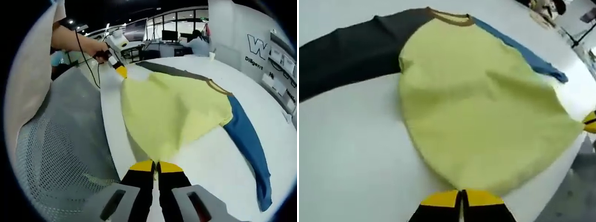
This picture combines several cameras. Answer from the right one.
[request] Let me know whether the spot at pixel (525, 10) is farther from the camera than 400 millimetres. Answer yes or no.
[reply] yes
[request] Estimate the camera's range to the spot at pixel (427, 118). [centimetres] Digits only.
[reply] 18.3
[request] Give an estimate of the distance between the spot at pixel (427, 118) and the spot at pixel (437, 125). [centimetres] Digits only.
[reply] 1.4
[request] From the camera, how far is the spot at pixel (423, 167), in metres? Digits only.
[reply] 0.155
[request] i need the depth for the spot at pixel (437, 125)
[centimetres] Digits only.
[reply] 18.1
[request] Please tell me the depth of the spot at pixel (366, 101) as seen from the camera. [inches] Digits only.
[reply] 6.5
